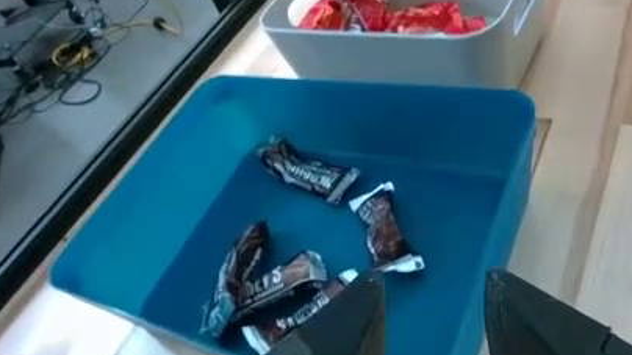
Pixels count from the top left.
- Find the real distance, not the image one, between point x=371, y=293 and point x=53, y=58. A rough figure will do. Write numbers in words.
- three hundred twenty-one centimetres
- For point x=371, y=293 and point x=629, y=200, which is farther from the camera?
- point x=629, y=200
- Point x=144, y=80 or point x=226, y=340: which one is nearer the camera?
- point x=226, y=340
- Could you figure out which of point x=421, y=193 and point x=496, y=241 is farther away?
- point x=421, y=193
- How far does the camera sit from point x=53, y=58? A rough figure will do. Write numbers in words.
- two hundred ninety-one centimetres
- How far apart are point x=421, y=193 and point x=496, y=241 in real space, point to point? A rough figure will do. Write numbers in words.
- eleven centimetres
